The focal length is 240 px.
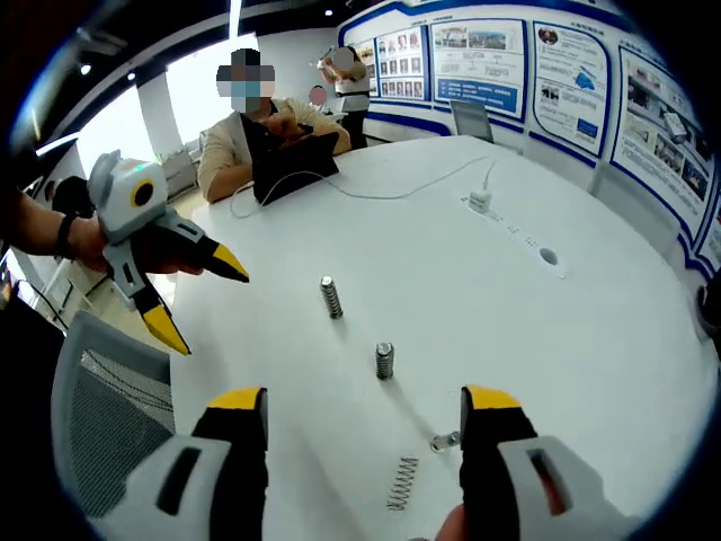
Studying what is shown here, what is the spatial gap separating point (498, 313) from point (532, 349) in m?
0.063

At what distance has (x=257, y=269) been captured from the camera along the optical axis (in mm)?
344

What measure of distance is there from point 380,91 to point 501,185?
131.94 inches

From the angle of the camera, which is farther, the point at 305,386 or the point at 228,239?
the point at 228,239

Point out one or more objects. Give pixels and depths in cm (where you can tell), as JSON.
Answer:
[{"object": "person", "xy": [265, 125]}, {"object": "bare pin", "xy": [447, 441], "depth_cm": 12.5}, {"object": "loose spring", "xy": [400, 484]}, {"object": "sprung pins", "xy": [329, 295], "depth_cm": 24.3}]

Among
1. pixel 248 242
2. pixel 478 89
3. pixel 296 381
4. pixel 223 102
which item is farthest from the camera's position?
pixel 223 102

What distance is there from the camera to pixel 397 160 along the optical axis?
24.72 inches

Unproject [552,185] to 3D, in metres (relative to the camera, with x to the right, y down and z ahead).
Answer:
(0.587, -0.294, 0.526)

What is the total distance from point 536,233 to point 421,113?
110.36 inches

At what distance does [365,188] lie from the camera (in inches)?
19.79

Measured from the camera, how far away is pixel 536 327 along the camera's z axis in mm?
232

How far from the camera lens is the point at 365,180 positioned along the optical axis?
534 millimetres

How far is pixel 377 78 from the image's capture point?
255.2 centimetres

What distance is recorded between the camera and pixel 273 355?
242 millimetres

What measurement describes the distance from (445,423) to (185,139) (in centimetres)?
470.0

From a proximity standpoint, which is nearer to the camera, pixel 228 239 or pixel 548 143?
pixel 228 239

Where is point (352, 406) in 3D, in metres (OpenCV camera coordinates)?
(-0.012, 0.119, 0.199)

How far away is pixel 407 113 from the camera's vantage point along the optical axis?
254.0 cm
